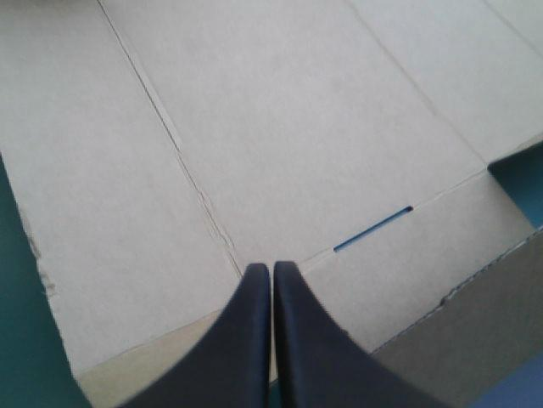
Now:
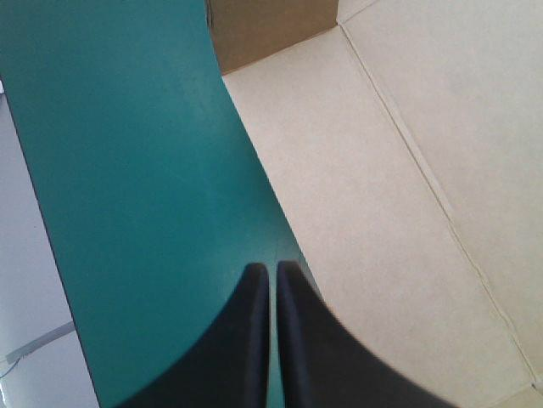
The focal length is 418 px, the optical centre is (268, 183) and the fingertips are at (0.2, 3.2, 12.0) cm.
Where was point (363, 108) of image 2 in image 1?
[106, 55]
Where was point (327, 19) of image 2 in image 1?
out of view
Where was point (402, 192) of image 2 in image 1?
[136, 126]
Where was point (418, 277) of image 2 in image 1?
[142, 205]
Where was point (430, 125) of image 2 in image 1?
[166, 73]
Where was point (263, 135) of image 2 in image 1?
out of view
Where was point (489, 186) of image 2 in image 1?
[213, 122]
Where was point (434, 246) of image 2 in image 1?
[162, 175]
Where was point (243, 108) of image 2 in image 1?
out of view
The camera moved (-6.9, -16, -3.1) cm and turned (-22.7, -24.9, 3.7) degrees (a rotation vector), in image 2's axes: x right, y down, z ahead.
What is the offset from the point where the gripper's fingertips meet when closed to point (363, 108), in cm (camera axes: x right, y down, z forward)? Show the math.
Same point in image 1: (106, 55)
Lens distortion: small
Corrected for the turn = (106, 55) rotated by (22.7, 24.9, -3.7) degrees = (269, -137)
Parallax in y = -137 - 108 = -245 px
Pixels from centre = -137 - 183 = -320 px
Depth = (focal length · move down - pixels from centre · move ahead) / parallax = (418 · (-16) - (-320) · (-3.1)) / (-245) = (-6688 - 992) / (-245) = -7680 / (-245) = 31.3 cm
Right of the camera = (x - centre x) · depth / focal length = (363 - 268) · 31.3 / 418 = 7.1 cm
Down from the camera = (y - centre y) · depth / focal length = (108 - 183) · 31.3 / 418 = -5.6 cm
Offset = (right, down, depth) - fingertips = (7.1, -5.6, 31.3) - (0.2, 3.2, 12.0) = (6.9, -8.8, 19.3) cm
Between the fingers? no
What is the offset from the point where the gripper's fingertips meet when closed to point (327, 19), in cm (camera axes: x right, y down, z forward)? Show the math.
Same point in image 1: out of view, so can't triangulate
Depth by eye ≈ 31.5 cm
Right of the camera ≈ 4.4 cm
Down from the camera ≈ -12.2 cm
Offset = (right, down, depth) - fingertips = (4.4, -12.2, 31.5) - (0.2, 3.2, 12.0) = (4.2, -15.4, 19.5) cm
Between the fingers? no
